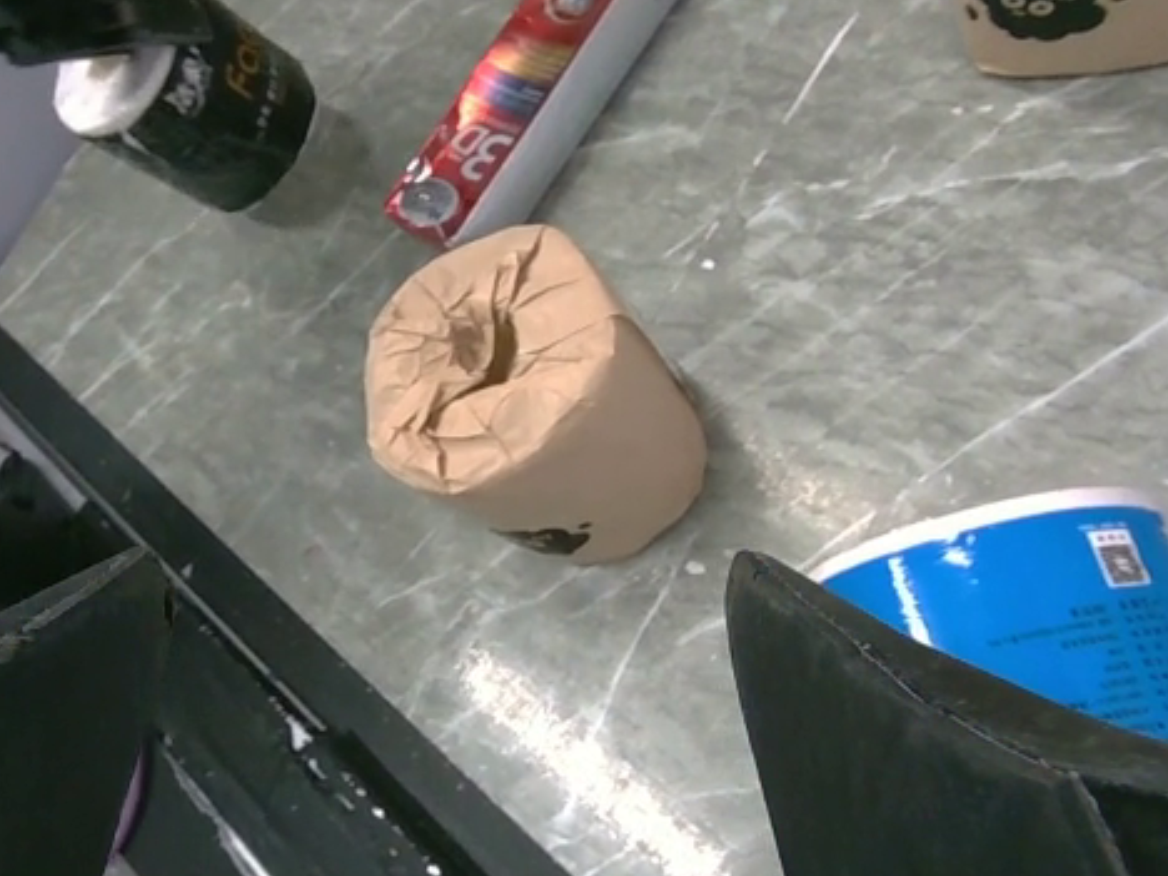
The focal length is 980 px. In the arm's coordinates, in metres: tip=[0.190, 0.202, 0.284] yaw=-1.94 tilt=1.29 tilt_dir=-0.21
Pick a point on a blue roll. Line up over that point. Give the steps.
Blue roll: pixel (1059, 612)
Going straight down, the gripper lands at: (821, 732)
Gap right in the image: about 0.084 m
Gap up in the image: about 0.018 m
Image right, in the arm's axes = (cos(yaw), sin(yaw)) = (cos(-1.94), sin(-1.94)) = (-0.361, -0.933)
Image up, in the arm's axes = (-sin(yaw), cos(yaw)) = (0.933, -0.361)
Move = gap right * image right + gap up * image up = 0.084 * (-0.361, -0.933) + 0.018 * (0.933, -0.361) = (-0.014, -0.085) m
Target = tip + move = (0.190, 0.202) + (-0.014, -0.085) = (0.176, 0.117) m
Length of the move = sqrt((-0.014)^2 + (-0.085)^2) = 0.086 m
Already lined up (within 0.02 m)? 0.086 >= 0.02, so no
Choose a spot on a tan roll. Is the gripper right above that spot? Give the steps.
Tan roll: pixel (522, 395)
Going straight down, the gripper lands at: (821, 732)
Gap right in the image: about -0.064 m
Gap up in the image: about 0.106 m
Image right, in the arm's axes = (cos(yaw), sin(yaw)) = (cos(-1.94), sin(-1.94)) = (-0.361, -0.933)
Image up, in the arm's axes = (-sin(yaw), cos(yaw)) = (0.933, -0.361)
Move = gap right * image right + gap up * image up = -0.064 * (-0.361, -0.933) + 0.106 * (0.933, -0.361) = (0.122, 0.021) m
Target = tip + move = (0.190, 0.202) + (0.122, 0.021) = (0.312, 0.223) m
Length of the move = sqrt(0.122^2 + 0.021^2) = 0.124 m
Lined up (within 0.02 m)? 0.124 >= 0.02, so no
